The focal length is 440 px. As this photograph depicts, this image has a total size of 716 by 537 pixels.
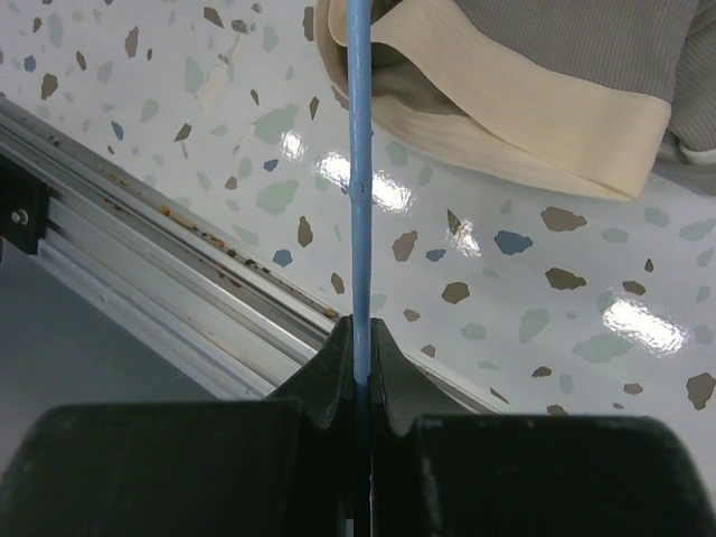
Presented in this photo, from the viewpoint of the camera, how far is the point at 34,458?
3.2 cm

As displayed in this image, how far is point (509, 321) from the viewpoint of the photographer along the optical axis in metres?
0.242

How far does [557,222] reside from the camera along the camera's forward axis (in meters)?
0.220

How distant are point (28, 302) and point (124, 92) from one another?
0.248m

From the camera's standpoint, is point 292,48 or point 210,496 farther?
point 292,48

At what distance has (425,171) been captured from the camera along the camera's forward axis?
24.1cm

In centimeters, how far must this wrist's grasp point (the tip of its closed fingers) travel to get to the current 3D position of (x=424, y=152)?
11.3

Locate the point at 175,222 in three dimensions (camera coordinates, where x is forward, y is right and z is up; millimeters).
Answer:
(329, -144, 40)

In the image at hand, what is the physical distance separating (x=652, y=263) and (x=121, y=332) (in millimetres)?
392

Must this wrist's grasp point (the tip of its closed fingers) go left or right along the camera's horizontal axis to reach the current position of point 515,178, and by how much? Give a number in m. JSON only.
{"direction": "right", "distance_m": 0.069}

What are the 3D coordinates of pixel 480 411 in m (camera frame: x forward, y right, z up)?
(0.034, 0.009, -0.011)

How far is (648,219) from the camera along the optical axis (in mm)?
204

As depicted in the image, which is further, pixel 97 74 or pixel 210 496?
pixel 97 74

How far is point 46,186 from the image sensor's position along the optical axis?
375mm

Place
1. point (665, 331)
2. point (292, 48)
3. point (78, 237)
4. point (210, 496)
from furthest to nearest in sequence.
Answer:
point (78, 237)
point (292, 48)
point (665, 331)
point (210, 496)

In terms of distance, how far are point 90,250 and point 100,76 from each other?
0.460ft

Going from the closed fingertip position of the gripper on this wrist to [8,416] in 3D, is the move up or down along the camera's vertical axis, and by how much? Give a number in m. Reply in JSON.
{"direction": "down", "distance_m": 0.132}

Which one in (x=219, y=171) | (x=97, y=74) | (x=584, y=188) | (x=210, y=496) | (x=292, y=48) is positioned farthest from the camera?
(x=97, y=74)

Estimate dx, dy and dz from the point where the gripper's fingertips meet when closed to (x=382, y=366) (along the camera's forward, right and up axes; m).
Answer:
(-0.050, 0.005, -0.003)

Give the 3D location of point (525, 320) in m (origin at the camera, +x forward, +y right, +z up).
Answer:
(0.238, 0.086, -0.024)

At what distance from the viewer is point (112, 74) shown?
1.037 ft

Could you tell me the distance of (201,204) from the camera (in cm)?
31.1

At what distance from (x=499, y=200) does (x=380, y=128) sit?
0.077m

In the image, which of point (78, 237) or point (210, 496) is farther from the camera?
point (78, 237)

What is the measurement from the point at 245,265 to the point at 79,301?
0.635 ft

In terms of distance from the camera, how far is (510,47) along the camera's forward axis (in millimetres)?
187

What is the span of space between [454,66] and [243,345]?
0.235 m
